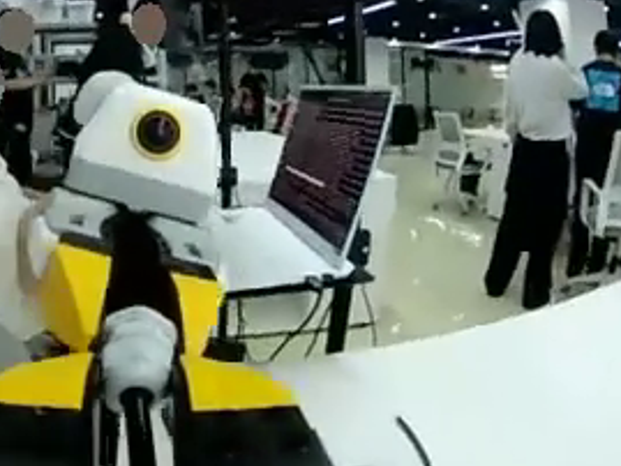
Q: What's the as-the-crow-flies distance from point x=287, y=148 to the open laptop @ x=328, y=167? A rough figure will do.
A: 195mm
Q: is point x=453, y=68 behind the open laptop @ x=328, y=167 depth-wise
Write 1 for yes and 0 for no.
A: 1
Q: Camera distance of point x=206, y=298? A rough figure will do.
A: 174mm
